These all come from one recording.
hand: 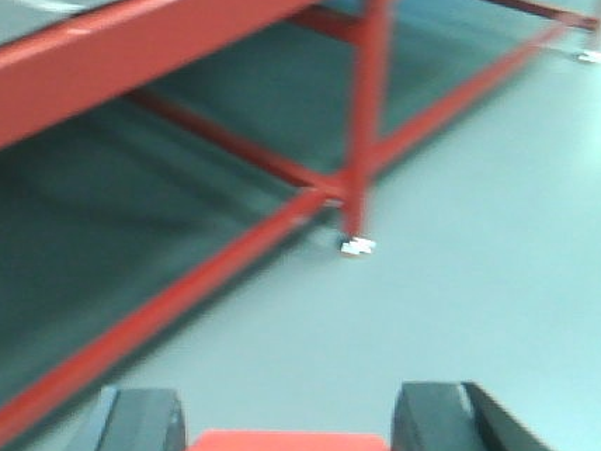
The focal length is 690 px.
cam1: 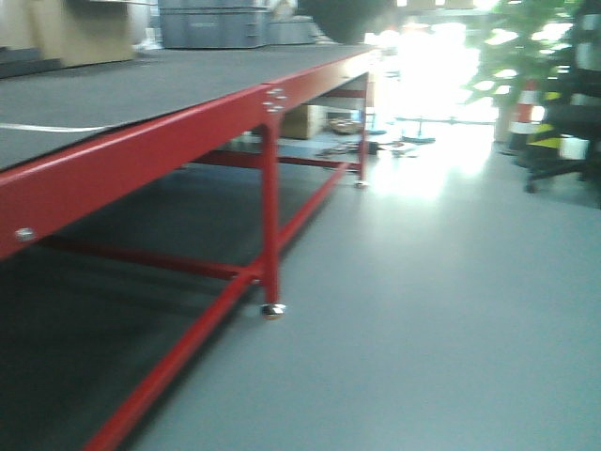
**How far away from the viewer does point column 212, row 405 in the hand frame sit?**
It's about 4.4 ft away.

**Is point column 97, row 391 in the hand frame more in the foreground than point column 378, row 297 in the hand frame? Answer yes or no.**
Yes

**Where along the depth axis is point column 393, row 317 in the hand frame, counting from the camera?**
About 4.9 ft from the camera.

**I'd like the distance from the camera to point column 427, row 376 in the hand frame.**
Close to 4.5 ft.

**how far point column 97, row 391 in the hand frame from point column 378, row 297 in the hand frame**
It's about 2.1 ft.

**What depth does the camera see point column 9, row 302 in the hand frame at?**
5.1 ft.

